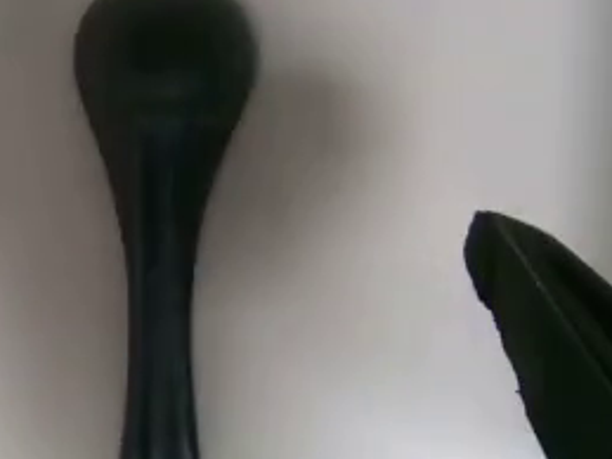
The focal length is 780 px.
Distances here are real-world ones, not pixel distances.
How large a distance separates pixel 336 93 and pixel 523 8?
5.4cm

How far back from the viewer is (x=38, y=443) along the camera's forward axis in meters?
0.198

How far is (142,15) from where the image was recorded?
0.186 meters

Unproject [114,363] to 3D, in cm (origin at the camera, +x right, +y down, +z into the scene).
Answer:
(-5.1, 3.6, 20.2)

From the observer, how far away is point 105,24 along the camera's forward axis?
187 mm

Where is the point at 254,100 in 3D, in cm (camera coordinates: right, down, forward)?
(-1.5, -3.4, 20.9)

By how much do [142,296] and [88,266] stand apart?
2.1 cm

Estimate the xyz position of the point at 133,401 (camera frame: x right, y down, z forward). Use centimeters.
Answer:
(-4.3, 4.3, 19.0)

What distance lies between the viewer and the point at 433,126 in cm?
22.0

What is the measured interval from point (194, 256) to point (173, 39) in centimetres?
5.4

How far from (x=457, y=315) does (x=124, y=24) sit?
0.117 metres

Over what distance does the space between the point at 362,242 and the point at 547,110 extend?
6.0 centimetres

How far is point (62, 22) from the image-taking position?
196 millimetres

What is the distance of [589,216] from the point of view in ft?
0.756

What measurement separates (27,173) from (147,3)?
0.054 meters

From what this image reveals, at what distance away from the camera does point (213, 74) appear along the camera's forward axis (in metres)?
0.190

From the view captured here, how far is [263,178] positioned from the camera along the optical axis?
0.210 m

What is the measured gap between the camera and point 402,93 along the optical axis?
219 millimetres
